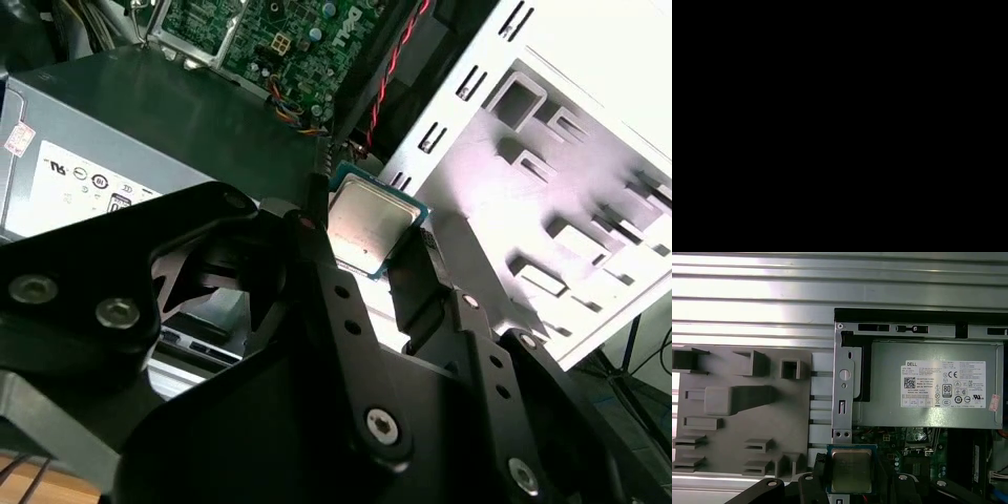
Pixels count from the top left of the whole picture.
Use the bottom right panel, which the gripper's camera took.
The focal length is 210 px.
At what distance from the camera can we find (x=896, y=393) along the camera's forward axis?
0.614 feet

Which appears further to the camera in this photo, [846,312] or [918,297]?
[918,297]

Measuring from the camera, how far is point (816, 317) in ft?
1.15

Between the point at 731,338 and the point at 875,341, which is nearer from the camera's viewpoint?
the point at 875,341

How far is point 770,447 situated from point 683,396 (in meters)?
0.17

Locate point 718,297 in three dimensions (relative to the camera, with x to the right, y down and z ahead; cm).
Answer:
(-20.9, -14.3, 35.2)

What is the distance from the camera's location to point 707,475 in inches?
13.48

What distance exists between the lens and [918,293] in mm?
350

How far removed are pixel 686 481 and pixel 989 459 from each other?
1.621ft

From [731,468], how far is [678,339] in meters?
0.24

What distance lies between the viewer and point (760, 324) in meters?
0.35

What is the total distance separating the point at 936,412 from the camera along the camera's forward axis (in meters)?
0.19

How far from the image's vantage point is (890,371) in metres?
0.19

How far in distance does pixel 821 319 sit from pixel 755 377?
0.15 m

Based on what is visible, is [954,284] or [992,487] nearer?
[992,487]

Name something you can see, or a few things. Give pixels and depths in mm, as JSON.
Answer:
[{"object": "cpu", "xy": [851, 469], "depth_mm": 150}, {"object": "white label", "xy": [934, 384], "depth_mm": 187}]

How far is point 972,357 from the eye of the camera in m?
0.19

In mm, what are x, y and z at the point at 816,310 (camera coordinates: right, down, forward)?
(-41, -118, 350)
